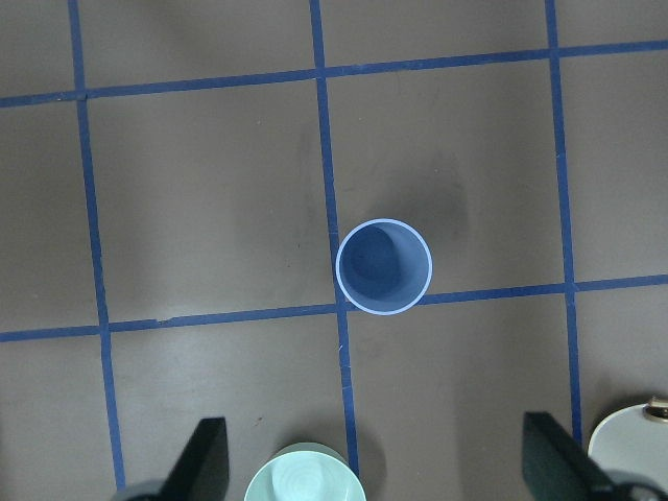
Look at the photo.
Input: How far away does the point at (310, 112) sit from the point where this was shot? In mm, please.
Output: 487 millimeters
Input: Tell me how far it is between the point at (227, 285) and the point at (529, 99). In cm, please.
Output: 35.9 centimeters
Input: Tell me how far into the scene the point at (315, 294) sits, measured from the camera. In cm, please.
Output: 49.8 centimeters
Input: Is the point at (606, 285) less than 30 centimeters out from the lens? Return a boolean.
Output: false
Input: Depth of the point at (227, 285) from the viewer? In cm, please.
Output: 49.7 centimeters
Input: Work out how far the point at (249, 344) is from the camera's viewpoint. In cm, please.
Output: 50.1 centimeters
